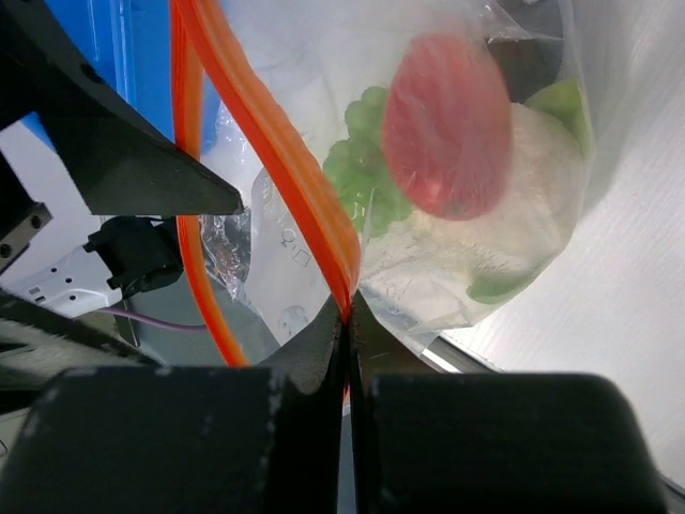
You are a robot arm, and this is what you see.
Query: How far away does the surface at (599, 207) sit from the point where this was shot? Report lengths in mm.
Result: It's 283 millimetres away.
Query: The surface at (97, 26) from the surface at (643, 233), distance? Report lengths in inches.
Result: My estimate is 24.0 inches.
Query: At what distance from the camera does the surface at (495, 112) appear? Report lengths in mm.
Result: Its depth is about 242 millimetres.
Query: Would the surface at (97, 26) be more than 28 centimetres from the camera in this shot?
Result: yep
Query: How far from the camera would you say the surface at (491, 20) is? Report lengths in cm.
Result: It's 25.2 centimetres away.
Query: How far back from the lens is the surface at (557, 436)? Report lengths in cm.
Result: Somewhere near 2.8 centimetres.
